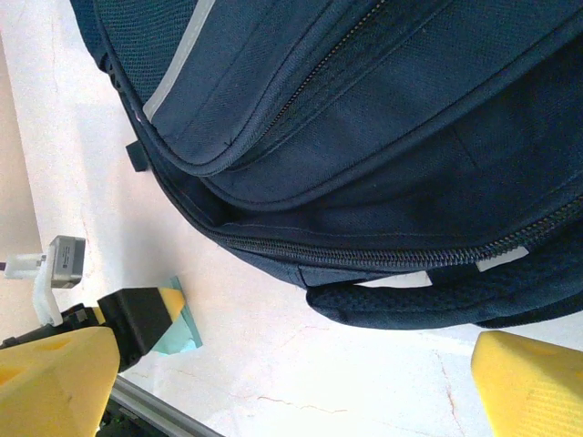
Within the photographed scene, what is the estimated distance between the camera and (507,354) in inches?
3.14

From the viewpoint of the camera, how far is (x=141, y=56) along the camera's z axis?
0.19m

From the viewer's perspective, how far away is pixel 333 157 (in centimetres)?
14.0

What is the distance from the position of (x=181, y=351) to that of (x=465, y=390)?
10.91 inches

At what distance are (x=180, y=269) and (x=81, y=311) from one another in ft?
0.31

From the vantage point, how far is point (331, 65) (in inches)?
4.88

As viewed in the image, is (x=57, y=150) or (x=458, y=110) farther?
(x=57, y=150)

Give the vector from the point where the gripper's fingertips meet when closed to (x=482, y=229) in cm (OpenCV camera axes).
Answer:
(6.1, -3.0, 2.1)

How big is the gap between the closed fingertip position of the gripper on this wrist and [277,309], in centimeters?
19.4

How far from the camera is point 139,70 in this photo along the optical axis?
0.619 ft

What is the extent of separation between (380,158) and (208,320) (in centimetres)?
27.1

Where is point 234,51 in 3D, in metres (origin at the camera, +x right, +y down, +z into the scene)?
(-0.022, -0.066, 0.141)

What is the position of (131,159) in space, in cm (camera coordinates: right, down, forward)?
(-16.2, -6.0, 36.6)

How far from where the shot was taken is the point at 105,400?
0.09m

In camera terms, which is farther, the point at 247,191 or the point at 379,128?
the point at 247,191

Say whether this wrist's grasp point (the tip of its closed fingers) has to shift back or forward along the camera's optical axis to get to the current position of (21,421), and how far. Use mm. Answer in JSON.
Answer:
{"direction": "back", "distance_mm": 30}

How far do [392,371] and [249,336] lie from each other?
0.13 meters

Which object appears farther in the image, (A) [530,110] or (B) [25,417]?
(A) [530,110]

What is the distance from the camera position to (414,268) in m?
0.12

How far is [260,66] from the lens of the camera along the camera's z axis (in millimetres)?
137

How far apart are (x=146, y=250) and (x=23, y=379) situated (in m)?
0.35

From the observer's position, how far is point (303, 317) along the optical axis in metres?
0.27

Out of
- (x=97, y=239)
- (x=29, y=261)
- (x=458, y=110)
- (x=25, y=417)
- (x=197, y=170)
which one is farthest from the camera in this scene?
(x=97, y=239)

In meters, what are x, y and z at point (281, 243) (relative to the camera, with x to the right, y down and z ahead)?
(-0.003, 0.011, 0.159)

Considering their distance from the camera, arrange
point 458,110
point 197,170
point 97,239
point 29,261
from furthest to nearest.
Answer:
point 97,239 > point 29,261 > point 197,170 > point 458,110

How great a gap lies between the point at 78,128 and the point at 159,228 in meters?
0.20

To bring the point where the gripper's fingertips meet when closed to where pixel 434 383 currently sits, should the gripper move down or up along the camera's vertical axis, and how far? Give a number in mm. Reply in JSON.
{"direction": "down", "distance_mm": 65}
